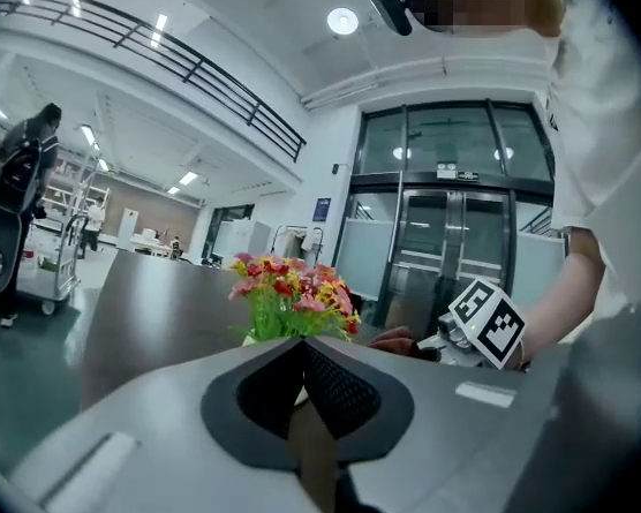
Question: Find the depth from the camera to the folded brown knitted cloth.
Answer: not in view

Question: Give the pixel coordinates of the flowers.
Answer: [288, 289]

